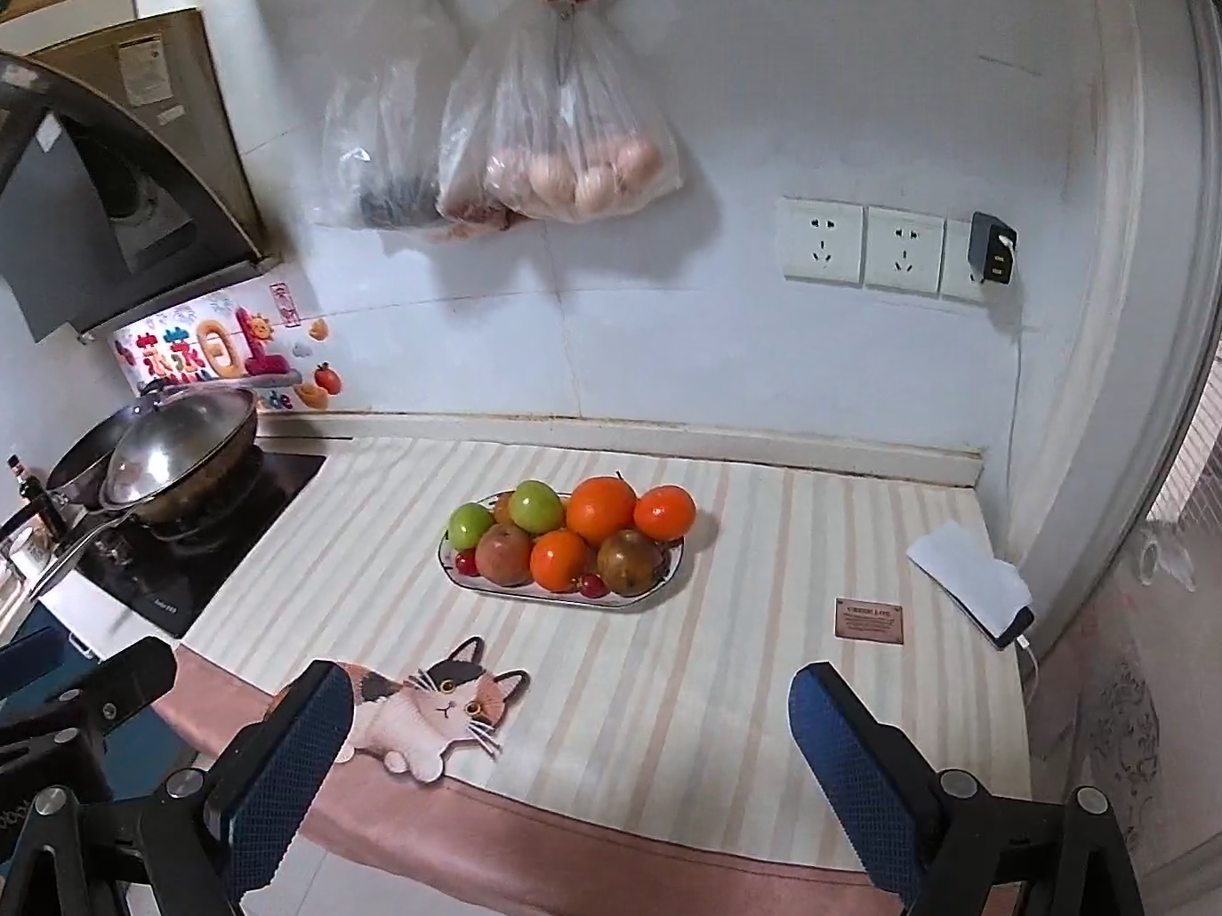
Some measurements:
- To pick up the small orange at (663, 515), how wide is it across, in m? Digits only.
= 0.061
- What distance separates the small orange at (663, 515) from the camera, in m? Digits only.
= 0.538
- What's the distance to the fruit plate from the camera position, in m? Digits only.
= 0.569
